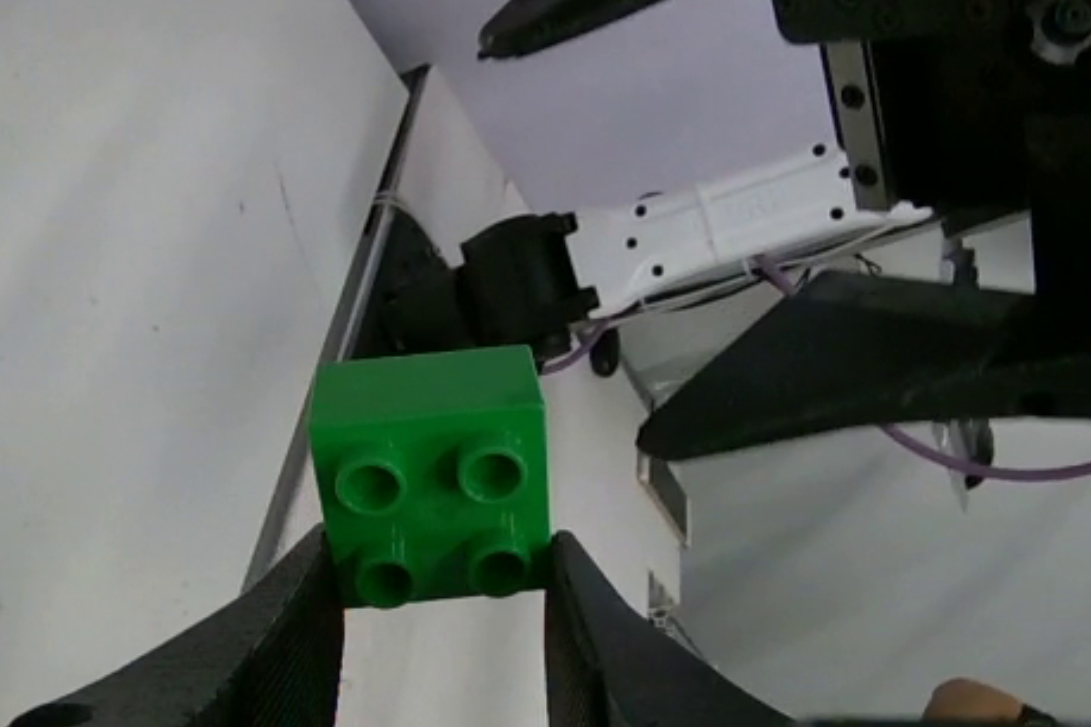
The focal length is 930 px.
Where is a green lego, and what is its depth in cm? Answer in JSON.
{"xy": [429, 445], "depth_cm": 12.3}
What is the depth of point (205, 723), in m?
0.075
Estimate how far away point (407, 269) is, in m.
0.667
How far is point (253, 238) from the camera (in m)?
0.540
